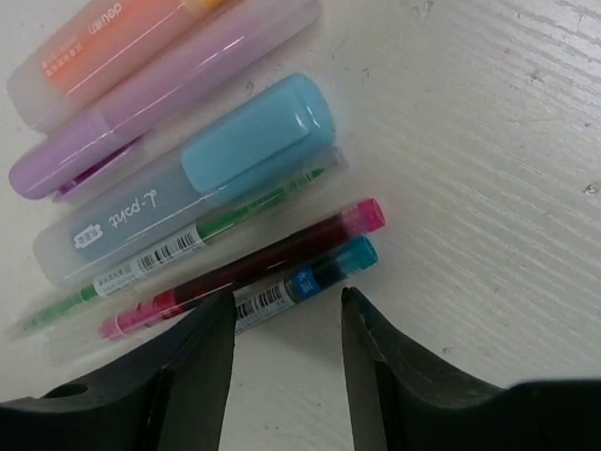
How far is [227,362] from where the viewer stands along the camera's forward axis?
12.8 cm

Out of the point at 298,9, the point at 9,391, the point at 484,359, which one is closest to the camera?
the point at 298,9

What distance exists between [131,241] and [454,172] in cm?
10.5

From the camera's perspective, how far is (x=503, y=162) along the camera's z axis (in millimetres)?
132

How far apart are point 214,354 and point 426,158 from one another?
0.261 feet

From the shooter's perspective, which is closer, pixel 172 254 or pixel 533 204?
pixel 533 204

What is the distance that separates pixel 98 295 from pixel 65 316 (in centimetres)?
2.1

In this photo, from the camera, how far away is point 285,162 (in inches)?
5.42

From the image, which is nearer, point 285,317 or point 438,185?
point 438,185

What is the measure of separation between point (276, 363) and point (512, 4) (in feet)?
0.424

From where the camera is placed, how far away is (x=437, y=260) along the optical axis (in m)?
0.142

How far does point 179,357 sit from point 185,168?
68 millimetres

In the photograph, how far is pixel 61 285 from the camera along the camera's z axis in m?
0.176

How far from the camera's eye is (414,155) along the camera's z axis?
0.139 meters

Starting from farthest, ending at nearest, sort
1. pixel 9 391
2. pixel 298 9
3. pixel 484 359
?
pixel 9 391
pixel 484 359
pixel 298 9

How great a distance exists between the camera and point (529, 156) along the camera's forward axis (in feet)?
0.428

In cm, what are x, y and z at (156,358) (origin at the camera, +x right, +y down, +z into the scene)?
(-2.7, 2.5, 8.9)

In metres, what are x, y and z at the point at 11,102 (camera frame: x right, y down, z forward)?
(-0.106, -0.045, 0.175)

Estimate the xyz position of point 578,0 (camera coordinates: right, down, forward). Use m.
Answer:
(0.071, -0.057, 0.121)

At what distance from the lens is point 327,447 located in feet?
0.542

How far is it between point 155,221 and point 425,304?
89 millimetres

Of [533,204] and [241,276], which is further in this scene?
[241,276]

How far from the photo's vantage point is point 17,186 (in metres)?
0.156
